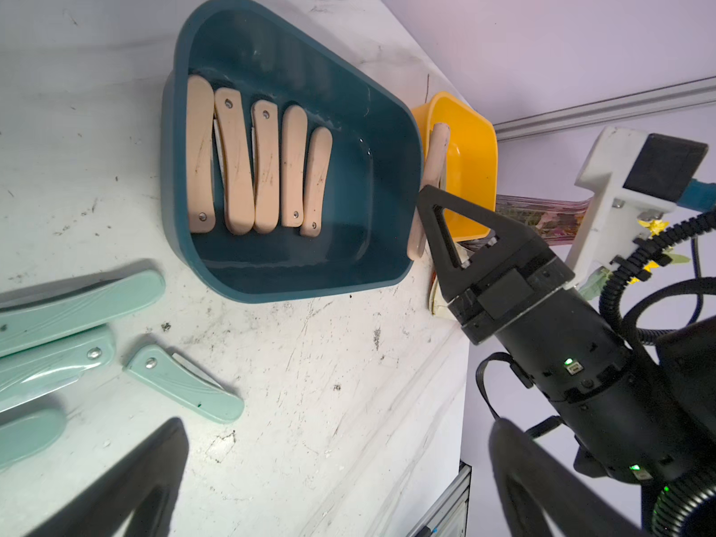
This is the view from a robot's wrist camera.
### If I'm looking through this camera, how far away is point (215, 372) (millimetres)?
235 millimeters.

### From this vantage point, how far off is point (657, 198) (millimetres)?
172 millimeters.

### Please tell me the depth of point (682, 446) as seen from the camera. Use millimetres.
165 millimeters.

